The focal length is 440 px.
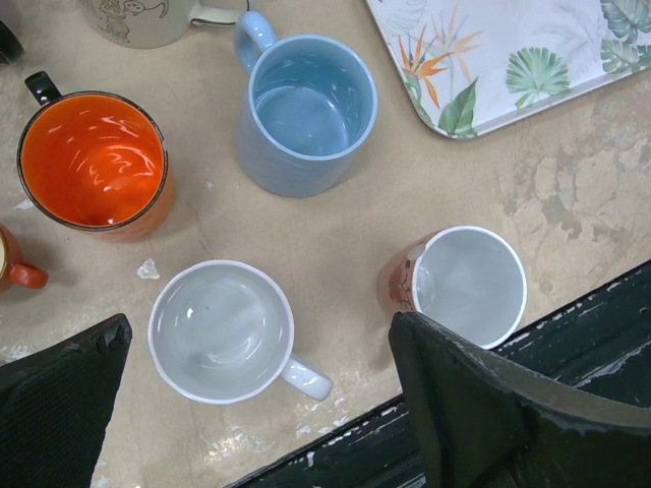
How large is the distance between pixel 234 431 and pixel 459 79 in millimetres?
369

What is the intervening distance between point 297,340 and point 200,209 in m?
0.133

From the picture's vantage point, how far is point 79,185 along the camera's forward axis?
315 millimetres

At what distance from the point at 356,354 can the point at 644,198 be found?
335 mm

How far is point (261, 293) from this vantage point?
0.351 meters

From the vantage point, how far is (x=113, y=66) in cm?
34.7

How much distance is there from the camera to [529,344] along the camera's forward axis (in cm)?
40.5

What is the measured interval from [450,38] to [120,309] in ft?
1.249

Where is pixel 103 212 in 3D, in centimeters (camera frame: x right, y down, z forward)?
(-17.3, -2.4, 32.6)

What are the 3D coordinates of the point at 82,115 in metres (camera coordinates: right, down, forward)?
(-0.159, -0.084, 0.273)

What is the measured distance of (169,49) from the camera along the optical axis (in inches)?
14.16

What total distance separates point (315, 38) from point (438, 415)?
262 millimetres

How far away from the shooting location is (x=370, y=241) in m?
0.383

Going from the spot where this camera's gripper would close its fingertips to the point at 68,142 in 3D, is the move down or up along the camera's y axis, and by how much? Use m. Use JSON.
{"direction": "up", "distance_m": 0.095}

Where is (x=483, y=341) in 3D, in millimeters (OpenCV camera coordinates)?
(102, 63, 291)

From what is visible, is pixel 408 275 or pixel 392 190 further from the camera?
pixel 392 190

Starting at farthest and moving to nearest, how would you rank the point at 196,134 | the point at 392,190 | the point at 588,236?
the point at 588,236, the point at 392,190, the point at 196,134

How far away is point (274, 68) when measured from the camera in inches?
12.55

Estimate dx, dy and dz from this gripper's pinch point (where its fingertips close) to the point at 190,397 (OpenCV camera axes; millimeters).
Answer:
(-60, 63, 103)

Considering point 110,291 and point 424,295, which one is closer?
point 110,291

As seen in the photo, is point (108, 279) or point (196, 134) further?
point (196, 134)

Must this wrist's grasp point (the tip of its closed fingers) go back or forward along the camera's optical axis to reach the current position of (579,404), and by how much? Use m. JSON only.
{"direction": "back", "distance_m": 0.070}

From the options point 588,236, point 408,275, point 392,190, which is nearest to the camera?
point 408,275

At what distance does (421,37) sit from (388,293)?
0.804 feet

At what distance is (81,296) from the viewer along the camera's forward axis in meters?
0.321

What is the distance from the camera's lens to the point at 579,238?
17.11 inches

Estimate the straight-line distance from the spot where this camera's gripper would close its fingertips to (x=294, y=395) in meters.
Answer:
0.227
